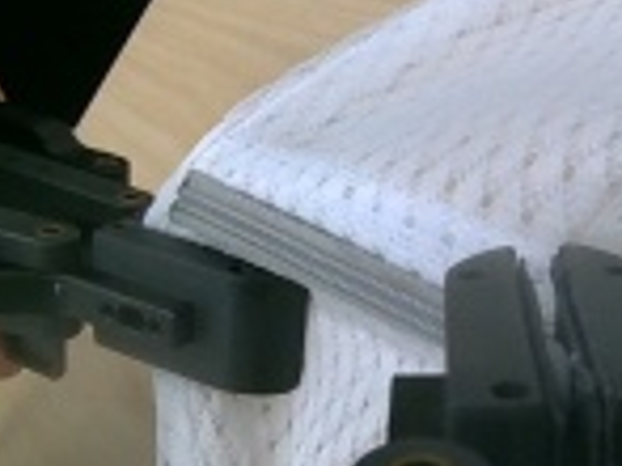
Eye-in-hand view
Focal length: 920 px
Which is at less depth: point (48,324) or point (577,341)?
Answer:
Point (577,341)
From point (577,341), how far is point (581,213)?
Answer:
3.4 cm
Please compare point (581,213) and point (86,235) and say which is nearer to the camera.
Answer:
Point (581,213)
